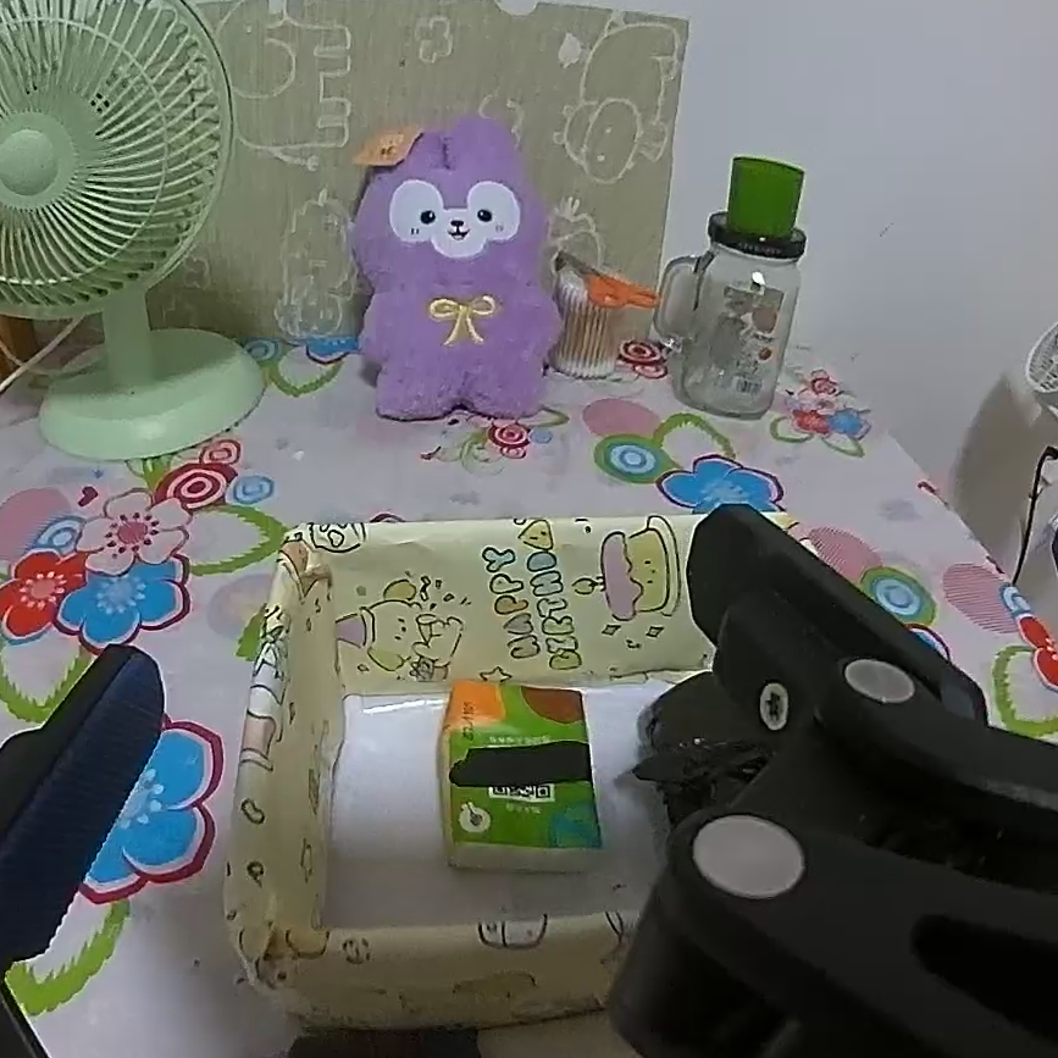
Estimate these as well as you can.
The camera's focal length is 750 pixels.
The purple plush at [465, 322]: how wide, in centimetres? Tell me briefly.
Roughly 11.9 cm.
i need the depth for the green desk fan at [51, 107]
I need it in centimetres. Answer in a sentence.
That's 30.9 cm.
